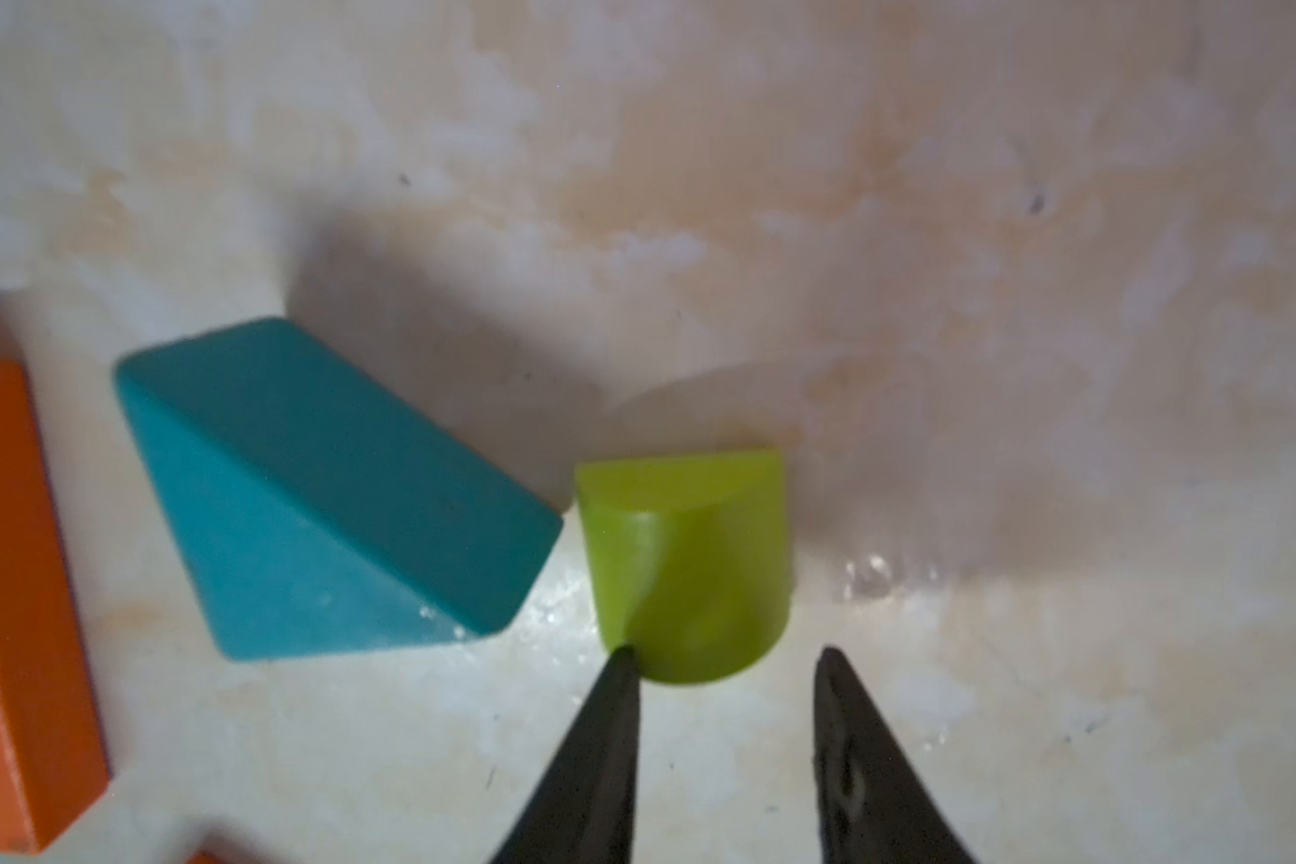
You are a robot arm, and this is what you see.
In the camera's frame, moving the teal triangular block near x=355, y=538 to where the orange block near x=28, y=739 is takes 0.081 m left, 0.044 m down and 0.032 m forward.
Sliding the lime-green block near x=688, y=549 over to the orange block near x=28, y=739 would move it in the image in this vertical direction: down.
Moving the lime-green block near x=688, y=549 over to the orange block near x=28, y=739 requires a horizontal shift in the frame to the left.
